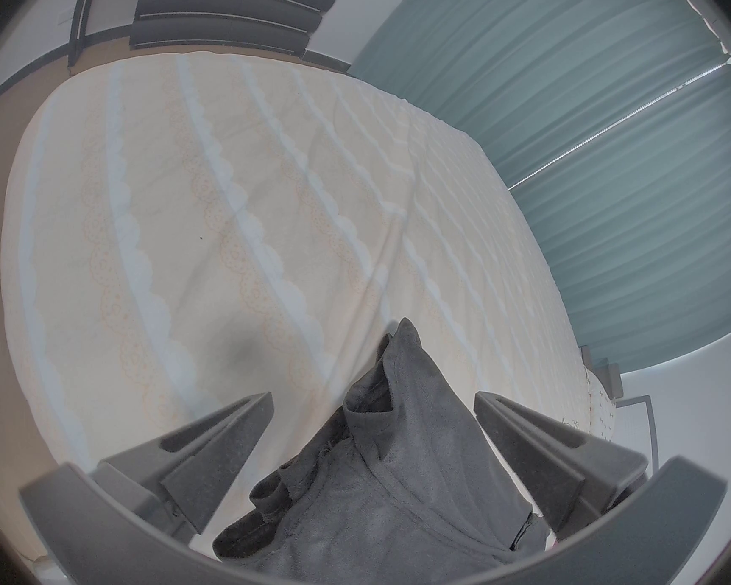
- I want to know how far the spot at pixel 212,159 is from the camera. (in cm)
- 13.5 centimetres
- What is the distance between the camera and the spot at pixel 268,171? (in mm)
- 163 millimetres
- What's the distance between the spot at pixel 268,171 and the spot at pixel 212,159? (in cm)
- 4.7 centimetres
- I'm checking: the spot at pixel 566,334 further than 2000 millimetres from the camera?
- no
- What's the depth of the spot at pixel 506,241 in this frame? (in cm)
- 49.9 centimetres
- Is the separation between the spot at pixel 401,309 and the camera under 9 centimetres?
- no
